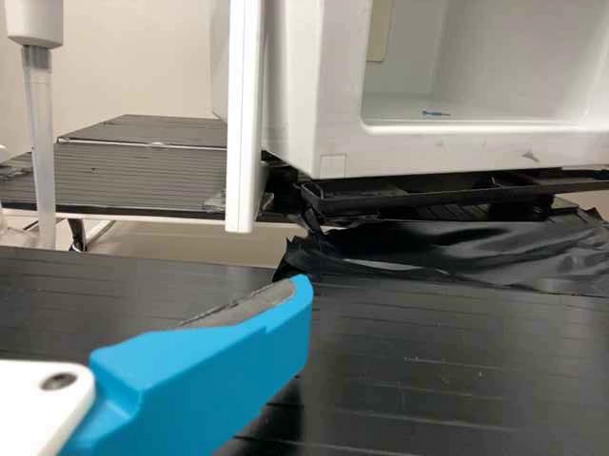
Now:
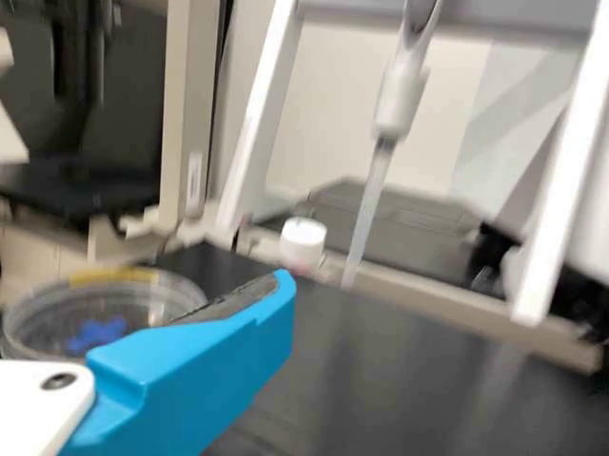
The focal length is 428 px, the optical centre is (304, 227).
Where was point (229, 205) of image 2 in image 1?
out of view
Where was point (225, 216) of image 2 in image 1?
out of view
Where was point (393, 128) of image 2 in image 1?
[30, 39]
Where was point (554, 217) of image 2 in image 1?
[236, 120]
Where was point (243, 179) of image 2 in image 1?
out of view
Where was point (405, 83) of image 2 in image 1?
out of view
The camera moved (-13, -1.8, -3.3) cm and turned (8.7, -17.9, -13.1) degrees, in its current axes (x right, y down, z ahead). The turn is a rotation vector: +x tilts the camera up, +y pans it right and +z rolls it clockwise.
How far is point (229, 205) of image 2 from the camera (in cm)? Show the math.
Match in image 1: out of view, so can't triangulate
Estimated depth ≈ 42.4 cm
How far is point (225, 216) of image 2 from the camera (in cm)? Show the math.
Match in image 1: out of view, so can't triangulate
Estimated depth ≈ 42.3 cm
